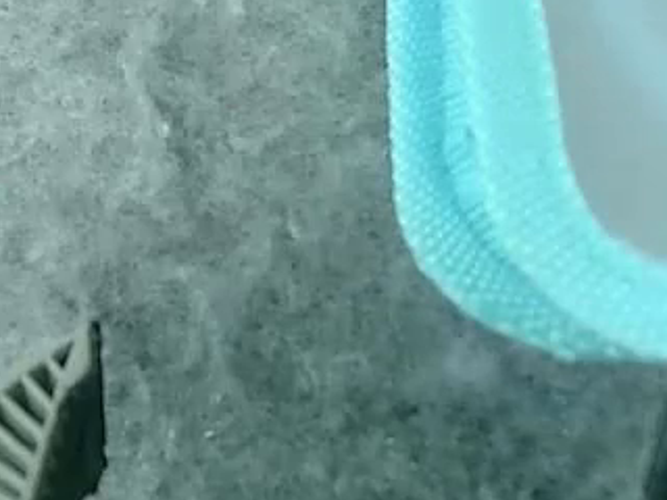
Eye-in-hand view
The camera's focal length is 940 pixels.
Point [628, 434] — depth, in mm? 151 mm.
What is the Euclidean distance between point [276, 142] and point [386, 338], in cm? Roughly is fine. 4 cm.
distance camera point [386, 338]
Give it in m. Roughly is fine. 0.15 m.
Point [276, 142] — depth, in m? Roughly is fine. 0.16 m.
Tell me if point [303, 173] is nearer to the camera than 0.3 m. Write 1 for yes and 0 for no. 1
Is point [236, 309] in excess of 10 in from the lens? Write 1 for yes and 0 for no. 0
